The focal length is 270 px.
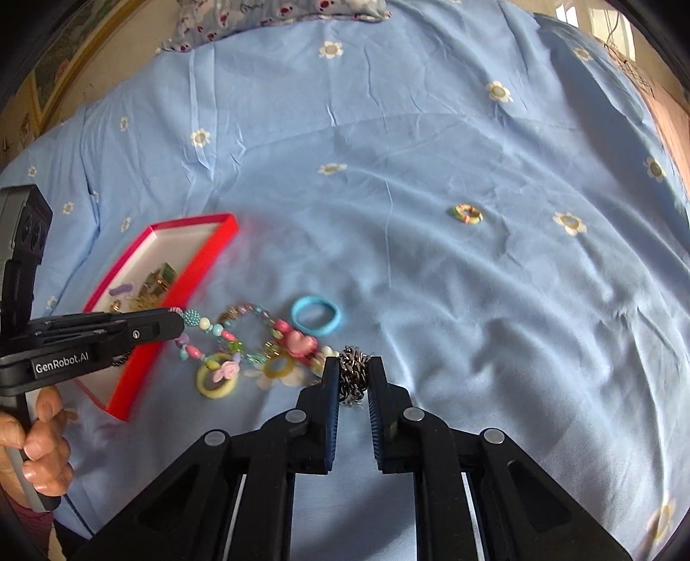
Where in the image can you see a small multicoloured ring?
(467, 214)

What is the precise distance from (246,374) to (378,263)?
138 millimetres

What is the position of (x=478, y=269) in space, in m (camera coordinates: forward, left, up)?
(0.184, -0.097, 0.020)

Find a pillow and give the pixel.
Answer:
[280,17]

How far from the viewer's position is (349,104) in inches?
15.21

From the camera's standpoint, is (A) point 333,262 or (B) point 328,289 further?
(A) point 333,262

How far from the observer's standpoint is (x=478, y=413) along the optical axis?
0.13m

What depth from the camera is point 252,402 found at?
0.16 meters

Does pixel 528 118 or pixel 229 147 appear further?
pixel 229 147

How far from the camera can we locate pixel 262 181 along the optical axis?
1.301 ft

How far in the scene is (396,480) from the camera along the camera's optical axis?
11.1cm

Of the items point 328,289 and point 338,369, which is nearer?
point 338,369

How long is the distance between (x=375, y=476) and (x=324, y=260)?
0.18 m

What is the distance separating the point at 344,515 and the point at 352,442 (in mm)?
43

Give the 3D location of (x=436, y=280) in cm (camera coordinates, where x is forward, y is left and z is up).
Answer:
(19.4, -6.5, 1.2)

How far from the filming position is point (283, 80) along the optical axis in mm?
385

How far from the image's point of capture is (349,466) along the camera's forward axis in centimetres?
12.2

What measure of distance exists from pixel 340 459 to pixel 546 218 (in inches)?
11.89

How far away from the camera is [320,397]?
8.6 cm

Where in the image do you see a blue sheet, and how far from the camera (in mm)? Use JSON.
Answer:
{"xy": [474, 302], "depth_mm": 176}

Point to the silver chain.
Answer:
[354, 375]
